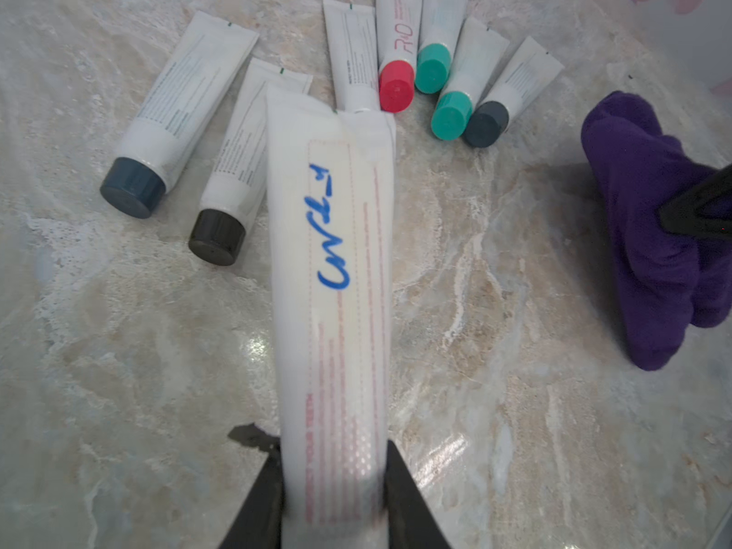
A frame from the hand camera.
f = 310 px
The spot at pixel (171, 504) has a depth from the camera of 14.1 centimetres.
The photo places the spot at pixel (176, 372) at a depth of 15.7 centimetres.
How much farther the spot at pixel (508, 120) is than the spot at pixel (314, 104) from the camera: 17.0 centimetres.
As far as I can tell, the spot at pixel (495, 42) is 29.3 centimetres from the camera.
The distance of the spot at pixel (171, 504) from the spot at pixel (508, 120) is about 32.3 centimetres.
